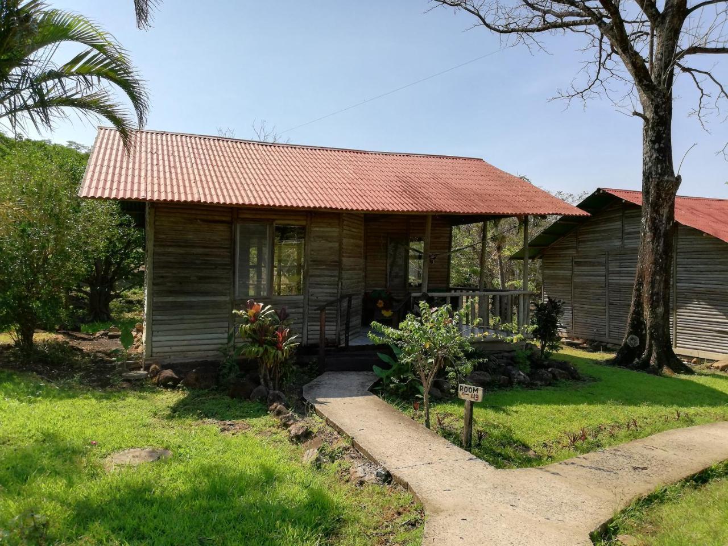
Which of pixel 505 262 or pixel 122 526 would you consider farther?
pixel 505 262

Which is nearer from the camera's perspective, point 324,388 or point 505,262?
point 324,388

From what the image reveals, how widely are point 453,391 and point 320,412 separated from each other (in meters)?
2.45

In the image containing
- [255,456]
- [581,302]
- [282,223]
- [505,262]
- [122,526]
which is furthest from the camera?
[505,262]

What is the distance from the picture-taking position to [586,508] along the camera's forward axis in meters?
4.35

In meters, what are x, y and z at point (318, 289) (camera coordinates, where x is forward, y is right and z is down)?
(10.00, -0.93, 0.35)

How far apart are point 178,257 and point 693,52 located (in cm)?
1252

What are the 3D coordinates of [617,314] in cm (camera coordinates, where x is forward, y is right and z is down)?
(1588, 829, 135)

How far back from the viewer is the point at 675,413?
8008 mm

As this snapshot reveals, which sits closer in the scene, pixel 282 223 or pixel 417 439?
pixel 417 439

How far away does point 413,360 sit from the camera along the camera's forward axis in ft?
21.7

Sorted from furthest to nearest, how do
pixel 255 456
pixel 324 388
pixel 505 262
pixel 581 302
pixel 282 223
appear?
pixel 505 262
pixel 581 302
pixel 282 223
pixel 324 388
pixel 255 456

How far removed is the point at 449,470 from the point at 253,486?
1.96 metres

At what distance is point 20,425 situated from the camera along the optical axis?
5727 mm

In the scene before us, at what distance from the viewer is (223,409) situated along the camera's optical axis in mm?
7105

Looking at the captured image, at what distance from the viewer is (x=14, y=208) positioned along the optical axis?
26.6 feet

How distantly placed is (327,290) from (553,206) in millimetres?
5383

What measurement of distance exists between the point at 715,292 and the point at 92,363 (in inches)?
602

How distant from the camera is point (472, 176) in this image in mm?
13094

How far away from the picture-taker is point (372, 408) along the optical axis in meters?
7.08

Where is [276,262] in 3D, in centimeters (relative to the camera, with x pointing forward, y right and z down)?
(966, -175, -21)

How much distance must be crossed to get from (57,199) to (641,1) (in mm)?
13770

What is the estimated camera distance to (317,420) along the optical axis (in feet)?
22.2
